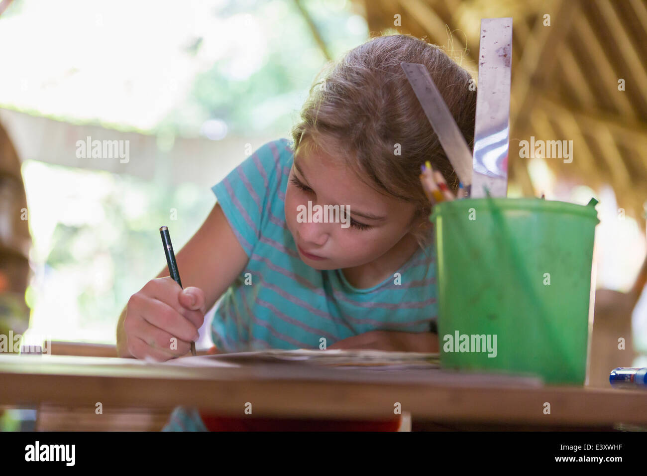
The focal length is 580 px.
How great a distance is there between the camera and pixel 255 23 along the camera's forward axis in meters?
8.12

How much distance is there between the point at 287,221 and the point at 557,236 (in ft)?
1.55

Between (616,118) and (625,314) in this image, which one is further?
(616,118)

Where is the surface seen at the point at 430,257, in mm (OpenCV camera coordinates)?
(188, 34, 1018)

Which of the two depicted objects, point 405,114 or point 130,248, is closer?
point 405,114

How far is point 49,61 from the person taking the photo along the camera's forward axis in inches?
271

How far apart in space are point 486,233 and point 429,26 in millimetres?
4390

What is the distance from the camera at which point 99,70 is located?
723cm

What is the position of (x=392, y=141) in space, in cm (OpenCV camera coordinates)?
(10, -14, 81)

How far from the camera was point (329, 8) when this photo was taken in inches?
307

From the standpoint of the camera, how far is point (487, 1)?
4.13 metres

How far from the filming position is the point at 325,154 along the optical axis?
79cm

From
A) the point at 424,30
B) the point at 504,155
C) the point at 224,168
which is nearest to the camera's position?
the point at 504,155

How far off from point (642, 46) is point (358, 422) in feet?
16.2

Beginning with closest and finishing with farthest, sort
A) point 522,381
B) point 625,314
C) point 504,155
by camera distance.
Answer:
point 522,381 → point 504,155 → point 625,314

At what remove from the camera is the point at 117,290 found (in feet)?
26.3

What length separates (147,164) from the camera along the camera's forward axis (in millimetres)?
3367

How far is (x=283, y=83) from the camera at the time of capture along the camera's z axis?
8227mm

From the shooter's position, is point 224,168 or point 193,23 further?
point 193,23

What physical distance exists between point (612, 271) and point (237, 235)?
607 cm

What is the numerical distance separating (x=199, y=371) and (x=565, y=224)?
32cm

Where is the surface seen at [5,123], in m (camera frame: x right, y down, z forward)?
(-1.60, -0.58, 2.91)

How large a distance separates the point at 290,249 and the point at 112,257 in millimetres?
7521
